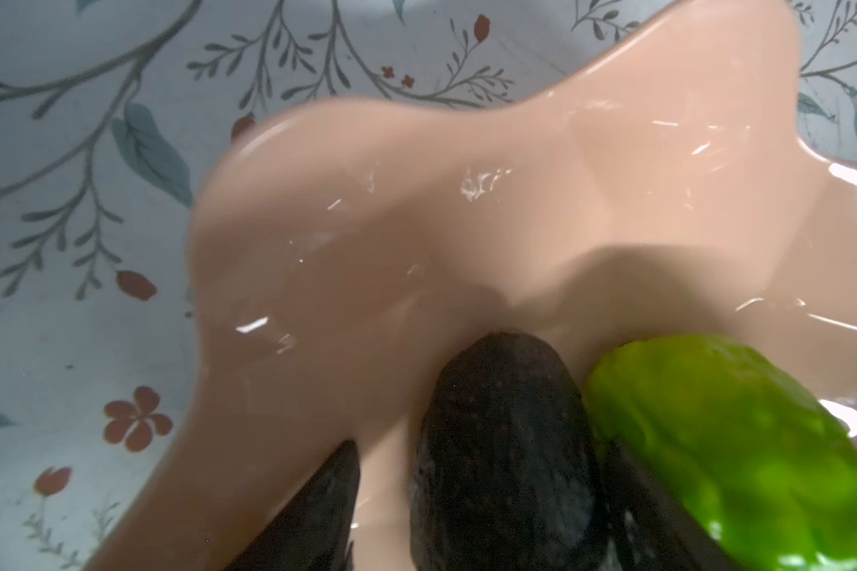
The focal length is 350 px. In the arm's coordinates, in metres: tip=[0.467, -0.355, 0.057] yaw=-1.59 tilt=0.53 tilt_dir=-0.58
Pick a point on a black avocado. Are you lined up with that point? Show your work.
Black avocado: at (508, 507)
Where the gripper would land: (476, 462)
Offset right in the picture ≈ 0.001 m
Offset up in the picture ≈ 0.003 m
Picture right, in the arm's axes = (cos(yaw), sin(yaw)) = (cos(-1.59), sin(-1.59)) = (-0.019, -1.000)
Picture up, in the arm's axes = (-sin(yaw), cos(yaw)) = (1.000, -0.019)
Move = offset right · picture right + offset up · picture up = 0.001 · (-0.019, -1.000) + 0.003 · (1.000, -0.019) = (0.003, -0.001) m
New position = tip + move = (0.467, -0.355) + (0.003, -0.001) = (0.470, -0.356) m
Length of the move = √(0.003² + (-0.001)²) = 0.003 m
Lined up (within 0.02 m)? 0.003 < 0.02, so yes
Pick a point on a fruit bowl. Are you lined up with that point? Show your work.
Fruit bowl: at (619, 209)
Where the gripper would land: (476, 462)
Offset right in the picture ≈ 0.043 m
Offset up in the picture ≈ 0.065 m
Picture right, in the arm's axes = (cos(yaw), sin(yaw)) = (cos(-1.59), sin(-1.59)) = (-0.019, -1.000)
Picture up, in the arm's axes = (-sin(yaw), cos(yaw)) = (1.000, -0.019)
Move = offset right · picture right + offset up · picture up = 0.043 · (-0.019, -1.000) + 0.065 · (1.000, -0.019) = (0.064, -0.044) m
New position = tip + move = (0.467, -0.355) + (0.064, -0.044) = (0.531, -0.399) m
Length of the move = √(0.064² + (-0.044)²) = 0.078 m
Lined up (within 0.02 m)? 0.078 ≥ 0.02, so no
